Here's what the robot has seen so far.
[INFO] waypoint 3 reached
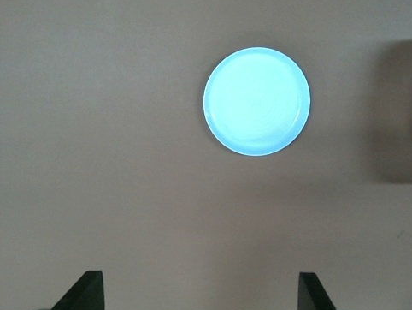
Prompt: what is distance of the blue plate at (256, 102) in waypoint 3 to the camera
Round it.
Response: 59cm

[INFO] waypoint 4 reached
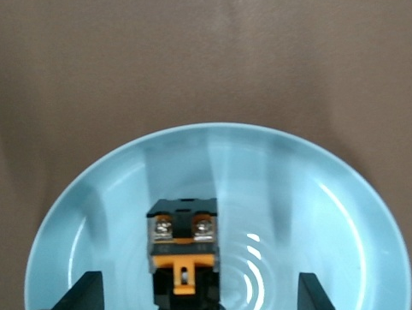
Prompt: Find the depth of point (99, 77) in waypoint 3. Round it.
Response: 60cm

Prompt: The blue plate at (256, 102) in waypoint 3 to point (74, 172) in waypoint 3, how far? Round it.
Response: 36cm

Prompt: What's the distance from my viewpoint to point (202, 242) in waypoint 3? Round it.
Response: 65cm

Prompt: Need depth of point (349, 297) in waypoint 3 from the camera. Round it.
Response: 66cm

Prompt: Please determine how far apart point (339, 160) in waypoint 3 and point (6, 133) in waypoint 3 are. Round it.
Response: 62cm

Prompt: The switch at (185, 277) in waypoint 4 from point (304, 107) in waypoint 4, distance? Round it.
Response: 9cm

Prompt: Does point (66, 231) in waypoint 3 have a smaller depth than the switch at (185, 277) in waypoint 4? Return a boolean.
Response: False

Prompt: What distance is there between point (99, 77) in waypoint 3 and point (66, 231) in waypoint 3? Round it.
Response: 30cm

